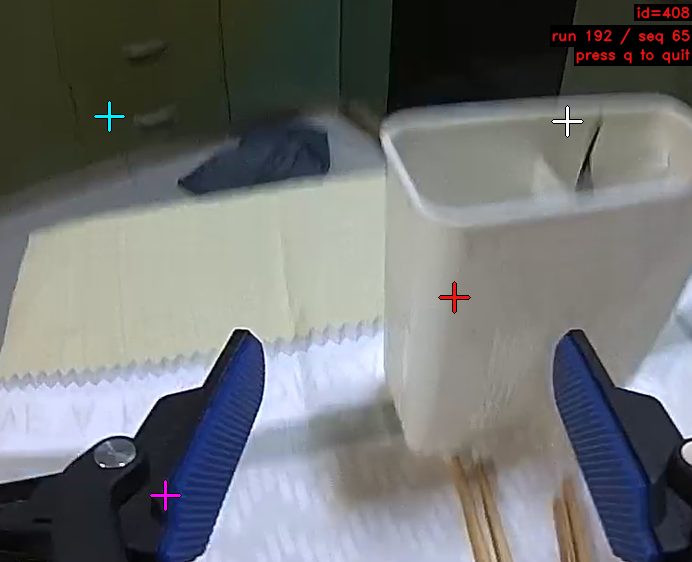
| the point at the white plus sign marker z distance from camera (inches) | 9 |
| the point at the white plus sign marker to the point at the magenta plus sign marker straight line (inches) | 8 |
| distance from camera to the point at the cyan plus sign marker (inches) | 60 |
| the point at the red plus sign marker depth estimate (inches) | 8 |
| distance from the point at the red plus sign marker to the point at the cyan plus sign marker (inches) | 63 |
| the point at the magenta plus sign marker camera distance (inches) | 3 |
